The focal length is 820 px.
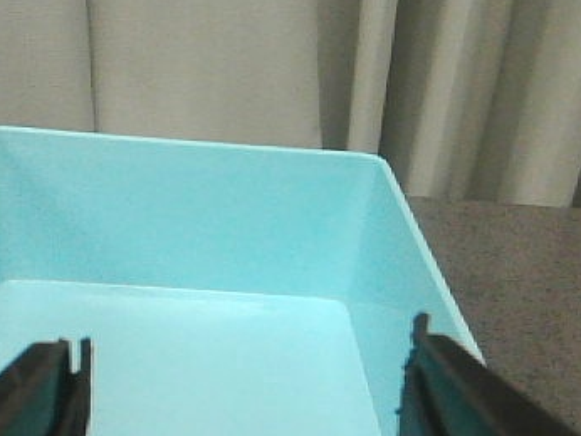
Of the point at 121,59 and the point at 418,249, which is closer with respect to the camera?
the point at 418,249

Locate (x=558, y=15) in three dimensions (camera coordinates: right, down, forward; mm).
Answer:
(213, -162, 672)

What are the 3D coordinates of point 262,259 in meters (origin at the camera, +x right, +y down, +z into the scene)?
(-0.017, 0.026, 0.514)

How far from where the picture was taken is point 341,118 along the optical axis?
69.6cm

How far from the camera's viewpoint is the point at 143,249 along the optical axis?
1.655 ft

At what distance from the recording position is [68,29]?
0.61 meters

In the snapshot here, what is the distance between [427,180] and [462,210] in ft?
0.16

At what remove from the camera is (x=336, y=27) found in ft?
2.15

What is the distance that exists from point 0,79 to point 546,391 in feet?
1.45

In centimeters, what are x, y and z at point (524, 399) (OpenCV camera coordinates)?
(2.6, 2.1, 9.6)

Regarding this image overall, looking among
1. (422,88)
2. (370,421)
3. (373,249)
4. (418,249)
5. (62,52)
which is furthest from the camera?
(422,88)

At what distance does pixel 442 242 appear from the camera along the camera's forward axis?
24.94 inches

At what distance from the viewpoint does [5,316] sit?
0.47 m

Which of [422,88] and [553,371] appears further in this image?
[422,88]

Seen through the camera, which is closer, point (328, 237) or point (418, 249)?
point (418, 249)

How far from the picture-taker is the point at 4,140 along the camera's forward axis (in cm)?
46.4

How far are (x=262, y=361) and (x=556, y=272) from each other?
255mm

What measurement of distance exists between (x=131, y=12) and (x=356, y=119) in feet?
0.66

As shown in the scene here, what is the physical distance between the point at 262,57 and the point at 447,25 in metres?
0.15

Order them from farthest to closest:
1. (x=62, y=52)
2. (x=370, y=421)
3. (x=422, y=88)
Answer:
(x=422, y=88), (x=62, y=52), (x=370, y=421)

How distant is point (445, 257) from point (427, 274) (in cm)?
24.3

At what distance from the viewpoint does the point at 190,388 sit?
438mm

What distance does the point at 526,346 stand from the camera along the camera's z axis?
1.707ft
